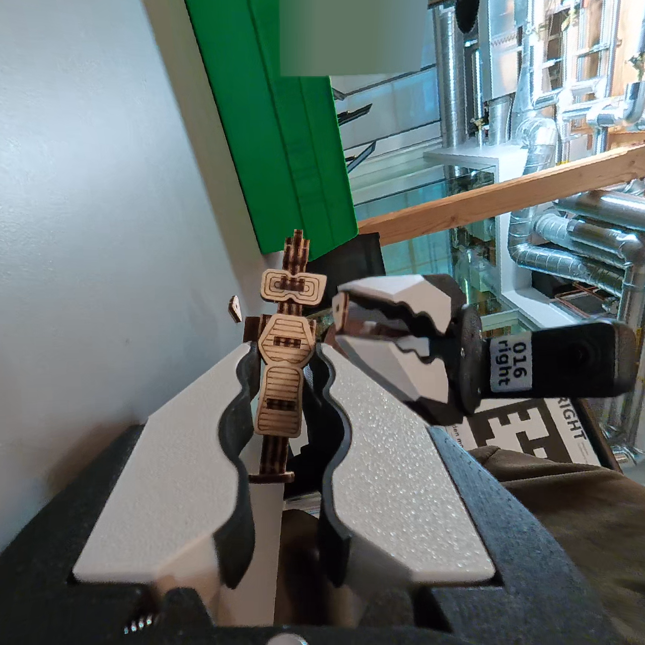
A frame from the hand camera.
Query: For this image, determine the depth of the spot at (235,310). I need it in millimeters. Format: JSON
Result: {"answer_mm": 274}
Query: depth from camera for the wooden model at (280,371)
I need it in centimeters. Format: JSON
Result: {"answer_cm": 13.5}
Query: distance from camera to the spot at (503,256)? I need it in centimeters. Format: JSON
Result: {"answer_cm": 437.2}
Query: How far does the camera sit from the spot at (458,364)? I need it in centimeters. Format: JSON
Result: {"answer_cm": 25.8}
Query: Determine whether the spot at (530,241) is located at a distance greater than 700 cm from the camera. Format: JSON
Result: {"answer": false}
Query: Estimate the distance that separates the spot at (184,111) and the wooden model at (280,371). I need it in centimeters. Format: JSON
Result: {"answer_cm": 22.9}
